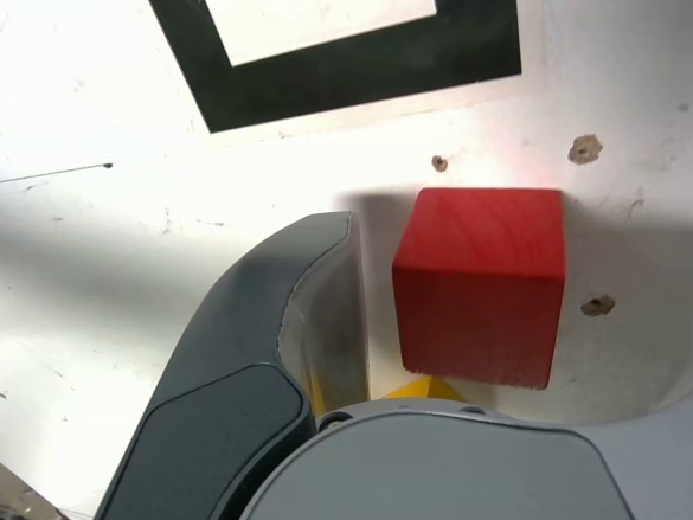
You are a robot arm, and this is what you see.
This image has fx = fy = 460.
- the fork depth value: Not in this picture.
- the surface at [190, 200] / the surface at [154, 209] distance: 2.0cm.
- red cube in frame: Yes.
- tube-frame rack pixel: No tube-frame rack visible.
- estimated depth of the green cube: Not in frame.
